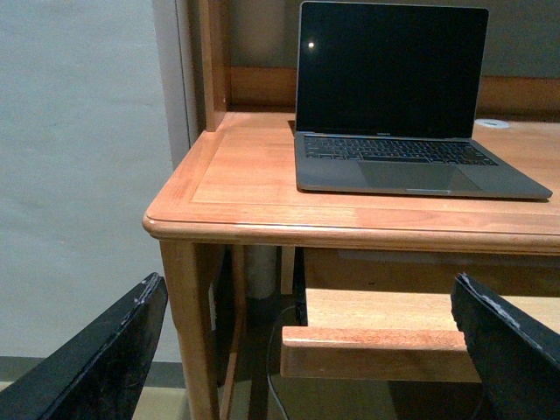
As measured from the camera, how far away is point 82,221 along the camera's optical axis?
0.678 meters

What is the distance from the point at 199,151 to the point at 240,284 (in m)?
0.564

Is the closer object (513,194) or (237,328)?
(513,194)

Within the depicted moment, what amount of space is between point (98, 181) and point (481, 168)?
2.072 feet

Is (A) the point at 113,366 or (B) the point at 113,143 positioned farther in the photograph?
(B) the point at 113,143

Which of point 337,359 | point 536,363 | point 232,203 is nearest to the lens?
point 536,363

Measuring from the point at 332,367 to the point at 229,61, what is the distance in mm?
632

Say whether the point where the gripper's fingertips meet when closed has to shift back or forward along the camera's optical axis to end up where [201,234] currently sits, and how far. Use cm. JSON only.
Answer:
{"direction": "forward", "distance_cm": 24.8}

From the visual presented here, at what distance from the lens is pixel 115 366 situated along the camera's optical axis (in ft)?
0.243

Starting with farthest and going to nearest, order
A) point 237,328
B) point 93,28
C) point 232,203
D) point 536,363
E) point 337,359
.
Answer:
point 237,328
point 93,28
point 232,203
point 337,359
point 536,363

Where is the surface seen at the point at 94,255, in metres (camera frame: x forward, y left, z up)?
(0.719, 0.384, -0.085)

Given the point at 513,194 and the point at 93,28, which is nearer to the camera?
the point at 513,194

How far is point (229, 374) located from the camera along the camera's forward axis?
0.919m

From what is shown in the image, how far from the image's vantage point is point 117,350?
75 mm

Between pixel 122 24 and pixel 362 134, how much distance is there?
0.410 meters

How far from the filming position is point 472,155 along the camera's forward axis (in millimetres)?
521

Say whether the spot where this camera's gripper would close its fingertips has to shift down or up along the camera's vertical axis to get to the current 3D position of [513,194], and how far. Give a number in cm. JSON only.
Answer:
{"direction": "up", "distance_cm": 4.6}

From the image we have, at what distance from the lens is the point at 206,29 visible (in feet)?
1.686

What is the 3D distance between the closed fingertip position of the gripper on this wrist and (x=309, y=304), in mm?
272

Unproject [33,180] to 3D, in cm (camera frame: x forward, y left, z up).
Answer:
(63.3, 45.0, 6.3)

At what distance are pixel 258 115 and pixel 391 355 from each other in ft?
1.784

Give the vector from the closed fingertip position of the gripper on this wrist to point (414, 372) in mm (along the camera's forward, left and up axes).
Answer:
(199, -108, -115)

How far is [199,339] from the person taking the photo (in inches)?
17.61

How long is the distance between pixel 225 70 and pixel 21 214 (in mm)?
481

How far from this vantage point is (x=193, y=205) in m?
0.379

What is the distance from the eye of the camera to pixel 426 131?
593 millimetres

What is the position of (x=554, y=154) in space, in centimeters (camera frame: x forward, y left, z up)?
(57.6, -45.7, 10.1)
